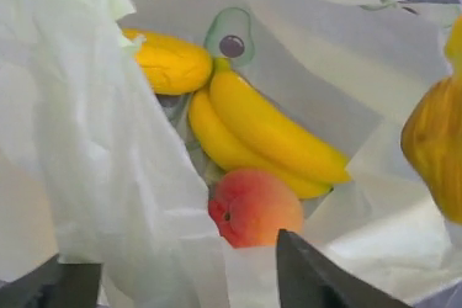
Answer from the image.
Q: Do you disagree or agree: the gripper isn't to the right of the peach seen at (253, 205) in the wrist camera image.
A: Agree.
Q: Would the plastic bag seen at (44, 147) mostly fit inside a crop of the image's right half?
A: No.
